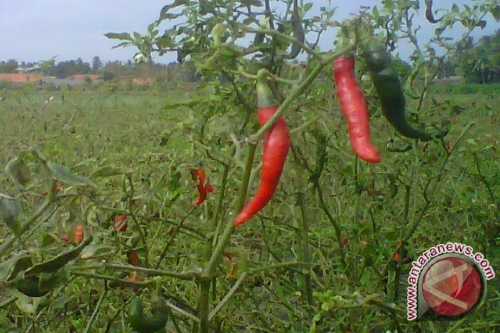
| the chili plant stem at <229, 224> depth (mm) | 803 |
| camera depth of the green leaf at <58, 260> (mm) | 730 |
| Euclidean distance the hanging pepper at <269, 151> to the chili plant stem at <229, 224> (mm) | 67 |
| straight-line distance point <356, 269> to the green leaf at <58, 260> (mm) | 541 |
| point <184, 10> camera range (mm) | 1039 |
